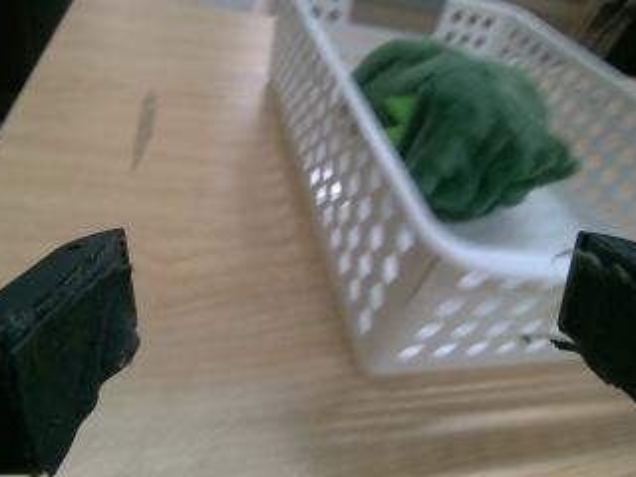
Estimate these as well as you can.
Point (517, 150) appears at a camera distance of 221 mm.
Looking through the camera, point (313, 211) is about 234 mm away.
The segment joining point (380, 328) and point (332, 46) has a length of 268 mm.
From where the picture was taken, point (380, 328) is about 158 mm away.
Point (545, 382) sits 198 mm from the camera.
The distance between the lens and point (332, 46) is 349 mm.
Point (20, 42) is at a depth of 1019 mm.
